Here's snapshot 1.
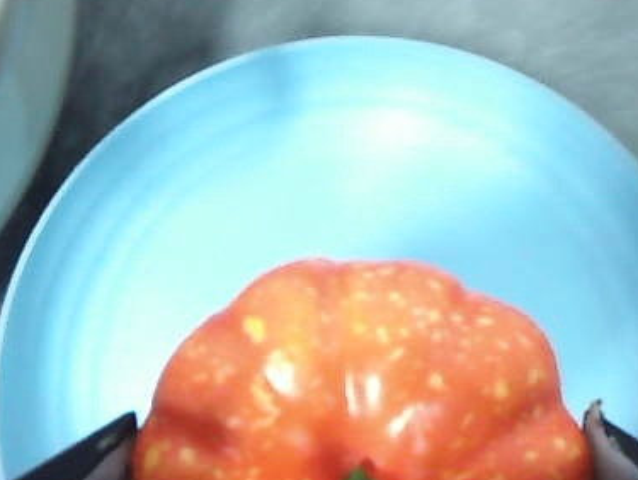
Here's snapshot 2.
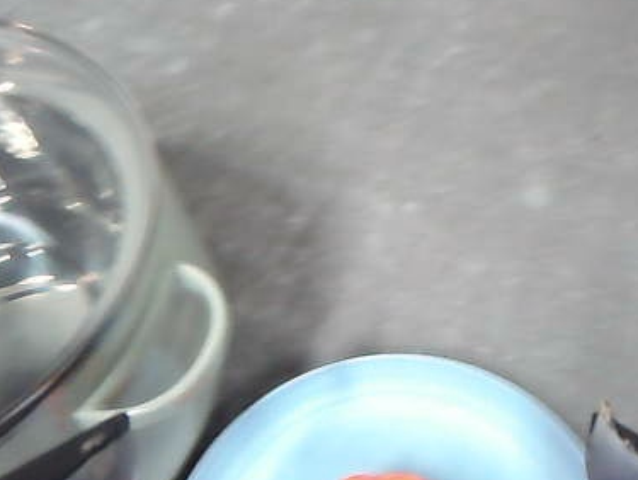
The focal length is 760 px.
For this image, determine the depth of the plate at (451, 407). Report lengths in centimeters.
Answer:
37.2 centimeters
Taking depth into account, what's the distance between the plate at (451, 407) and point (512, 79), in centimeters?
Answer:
24.5 centimeters
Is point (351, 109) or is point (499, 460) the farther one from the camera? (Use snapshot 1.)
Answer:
point (351, 109)
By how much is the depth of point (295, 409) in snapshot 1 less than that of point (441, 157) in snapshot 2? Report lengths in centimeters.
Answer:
37.8 centimeters
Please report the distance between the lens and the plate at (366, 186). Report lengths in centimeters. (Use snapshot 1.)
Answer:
24.6 centimeters
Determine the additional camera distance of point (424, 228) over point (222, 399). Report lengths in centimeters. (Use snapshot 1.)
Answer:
13.6 centimeters
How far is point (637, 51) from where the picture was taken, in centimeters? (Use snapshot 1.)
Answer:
25.5 centimeters
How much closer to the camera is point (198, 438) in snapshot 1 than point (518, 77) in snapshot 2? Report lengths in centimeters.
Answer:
40.6 centimeters
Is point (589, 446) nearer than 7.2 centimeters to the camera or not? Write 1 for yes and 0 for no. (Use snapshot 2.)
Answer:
0
